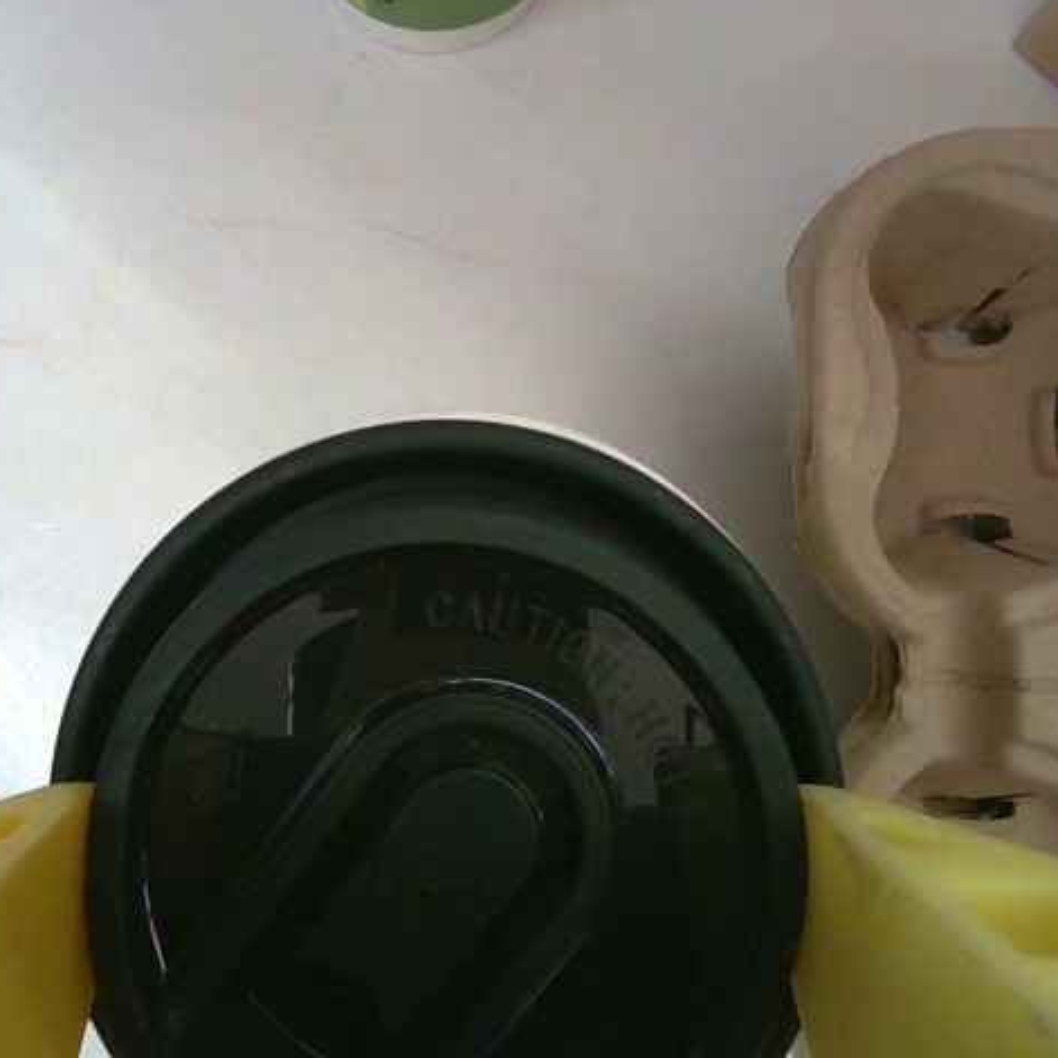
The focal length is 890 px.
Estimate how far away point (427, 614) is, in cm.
8.6
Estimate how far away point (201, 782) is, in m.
0.086
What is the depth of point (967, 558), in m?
0.185
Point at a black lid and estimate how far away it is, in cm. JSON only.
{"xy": [445, 726], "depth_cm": 8.4}
